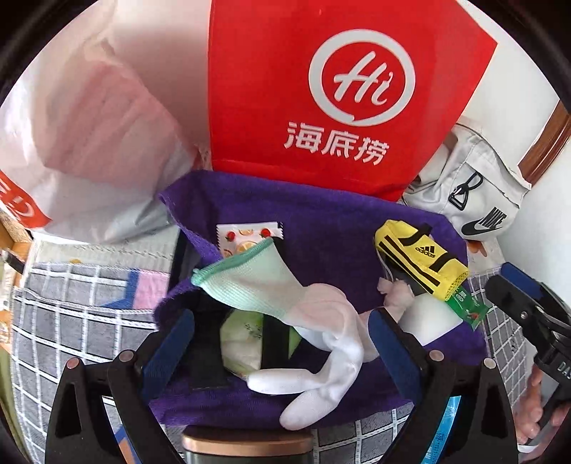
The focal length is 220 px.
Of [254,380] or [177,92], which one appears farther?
[177,92]

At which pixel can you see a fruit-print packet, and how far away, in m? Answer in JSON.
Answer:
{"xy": [246, 236], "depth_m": 0.202}

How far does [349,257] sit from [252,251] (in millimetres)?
109

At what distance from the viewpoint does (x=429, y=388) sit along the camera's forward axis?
0.048 metres

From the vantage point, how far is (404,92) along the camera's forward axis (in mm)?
121

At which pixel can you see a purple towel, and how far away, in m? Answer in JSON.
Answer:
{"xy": [321, 228], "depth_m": 0.226}

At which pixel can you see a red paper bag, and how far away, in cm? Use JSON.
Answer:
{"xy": [321, 89], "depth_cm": 12.9}

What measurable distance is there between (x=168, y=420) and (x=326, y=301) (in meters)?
0.133

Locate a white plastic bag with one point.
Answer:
(89, 143)

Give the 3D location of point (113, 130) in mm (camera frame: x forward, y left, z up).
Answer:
(96, 111, 77)

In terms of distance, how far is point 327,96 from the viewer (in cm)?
13.4

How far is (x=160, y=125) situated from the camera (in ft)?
0.451

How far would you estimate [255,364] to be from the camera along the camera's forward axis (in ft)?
0.434

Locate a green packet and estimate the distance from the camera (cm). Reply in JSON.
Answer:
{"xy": [243, 339], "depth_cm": 14.0}

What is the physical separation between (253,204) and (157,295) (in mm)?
125

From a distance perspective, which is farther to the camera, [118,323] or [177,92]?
[177,92]

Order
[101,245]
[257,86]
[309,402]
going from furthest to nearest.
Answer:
[101,245] > [257,86] > [309,402]

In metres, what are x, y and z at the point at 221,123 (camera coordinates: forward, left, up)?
(0.157, 0.050, 0.104)

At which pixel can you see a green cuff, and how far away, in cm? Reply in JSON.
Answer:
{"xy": [253, 280], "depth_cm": 14.0}

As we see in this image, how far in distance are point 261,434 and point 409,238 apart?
22.3cm

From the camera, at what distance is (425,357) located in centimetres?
6.4

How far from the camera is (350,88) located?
12.6 cm

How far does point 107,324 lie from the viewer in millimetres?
142
